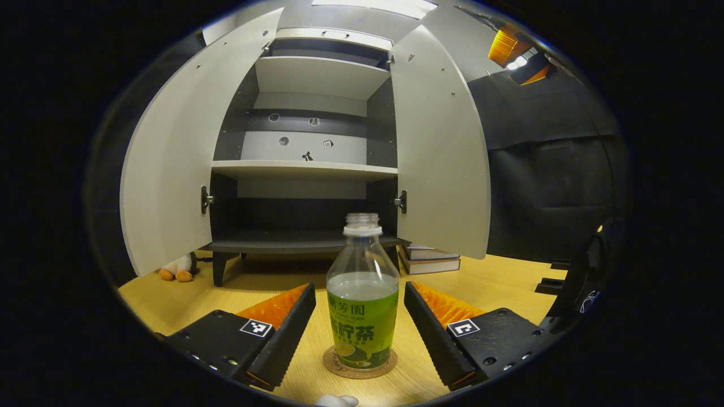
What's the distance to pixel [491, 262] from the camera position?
around 49.1 centimetres
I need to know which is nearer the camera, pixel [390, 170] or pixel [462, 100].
pixel [462, 100]
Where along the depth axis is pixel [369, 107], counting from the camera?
around 64.5 centimetres
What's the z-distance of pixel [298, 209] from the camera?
around 58.8 centimetres
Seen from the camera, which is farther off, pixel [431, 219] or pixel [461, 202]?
pixel [431, 219]
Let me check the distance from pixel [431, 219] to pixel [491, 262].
around 41.2 centimetres
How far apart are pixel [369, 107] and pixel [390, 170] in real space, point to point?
around 42.4 centimetres
